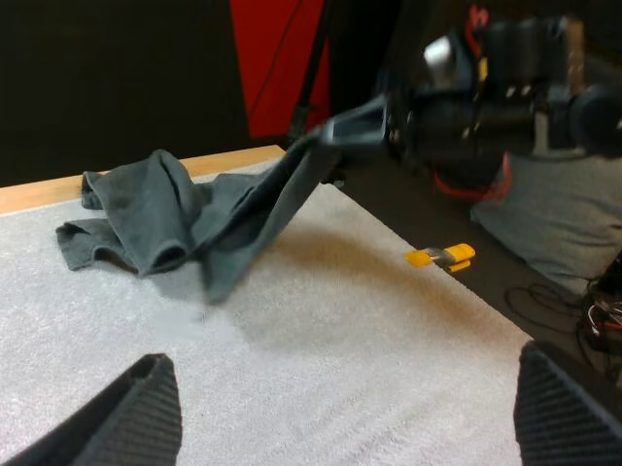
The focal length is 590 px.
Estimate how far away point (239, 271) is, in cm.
66.5
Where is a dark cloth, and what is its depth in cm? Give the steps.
Pixel: (167, 220)
Edge pixels: (58, 237), (292, 216)
Span in pixels = √((292 − 58)² + (237 − 216)²) = 235 px
Real span ≈ 25.5 cm
Distance = focal length × real span / span in pixels = 590 × 25.5 / 235 = 64.0 cm
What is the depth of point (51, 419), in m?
0.47
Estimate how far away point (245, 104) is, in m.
1.59
